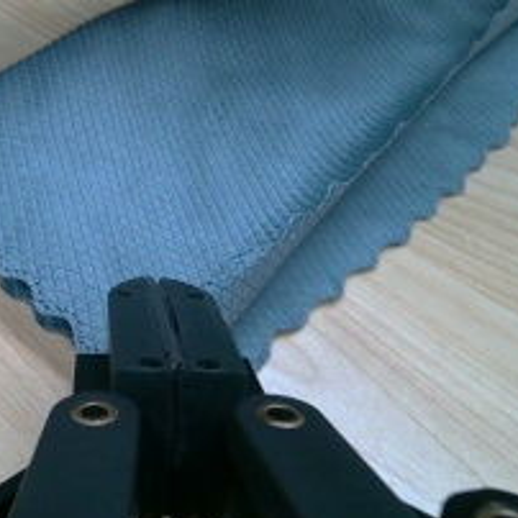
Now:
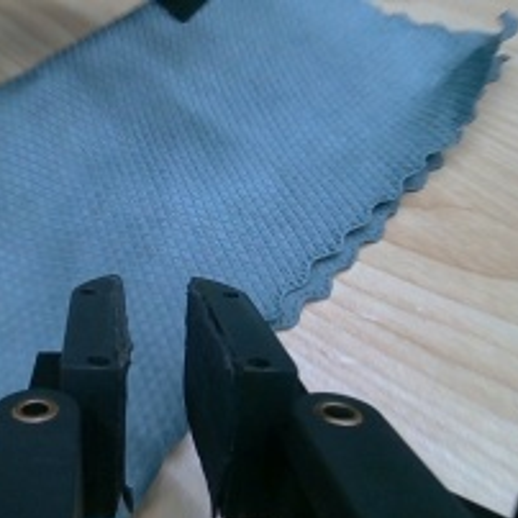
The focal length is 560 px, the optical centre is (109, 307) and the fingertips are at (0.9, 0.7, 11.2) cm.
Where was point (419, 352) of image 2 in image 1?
out of view
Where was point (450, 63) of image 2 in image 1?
out of view
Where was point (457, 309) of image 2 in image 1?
out of view
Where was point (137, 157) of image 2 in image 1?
[256, 73]
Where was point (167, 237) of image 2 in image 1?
[294, 139]
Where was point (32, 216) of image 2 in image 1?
[163, 117]
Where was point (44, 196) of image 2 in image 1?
[172, 101]
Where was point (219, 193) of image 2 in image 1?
[339, 105]
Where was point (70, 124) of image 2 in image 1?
[192, 41]
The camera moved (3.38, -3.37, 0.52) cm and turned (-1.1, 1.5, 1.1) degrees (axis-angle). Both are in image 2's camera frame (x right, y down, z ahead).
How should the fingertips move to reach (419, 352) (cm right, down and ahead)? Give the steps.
Same point in image 1: out of view, so can't triangulate
Estimated depth ≈ 14.0 cm
Right of the camera = (x − centre x) × depth / focal length = (419 − 109) × 14.0 / 560 = 7.8 cm
Down from the camera = (y − centre y) × depth / focal length = (352 − 307) × 14.0 / 560 = 1.1 cm
Offset = (right, down, depth) − fingertips = (7.8, 1.1, 14.0) − (0.9, 0.7, 11.2) = (6.9, 0.4, 2.8) cm
Between the fingers? no
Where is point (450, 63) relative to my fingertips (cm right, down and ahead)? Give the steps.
Same point in image 1: out of view, so can't triangulate
Estimated depth ≈ 20.5 cm
Right of the camera = (x − centre x) × depth / focal length = (450 − 109) × 20.5 / 560 = 12.5 cm
Down from the camera = (y − centre y) × depth / focal length = (63 − 307) × 20.5 / 560 = -8.9 cm
Offset = (right, down, depth) − fingertips = (12.5, -8.9, 20.5) − (0.9, 0.7, 11.2) = (11.6, -9.6, 9.3) cm
Between the fingers? no
